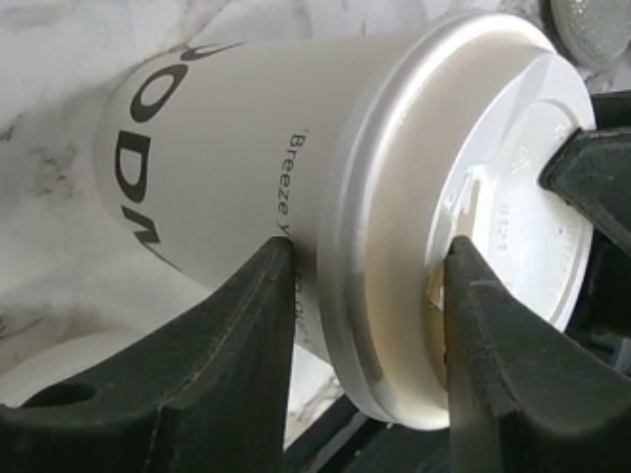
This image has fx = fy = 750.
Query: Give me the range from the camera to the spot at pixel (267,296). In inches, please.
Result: 4.6 in
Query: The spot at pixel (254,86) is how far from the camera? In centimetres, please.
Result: 17.3 cm
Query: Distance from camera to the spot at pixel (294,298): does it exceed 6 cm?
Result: yes
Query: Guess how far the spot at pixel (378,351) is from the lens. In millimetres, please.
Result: 144 mm
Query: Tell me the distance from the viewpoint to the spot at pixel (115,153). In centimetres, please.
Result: 20.3 cm
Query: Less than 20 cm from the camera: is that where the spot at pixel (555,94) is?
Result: yes
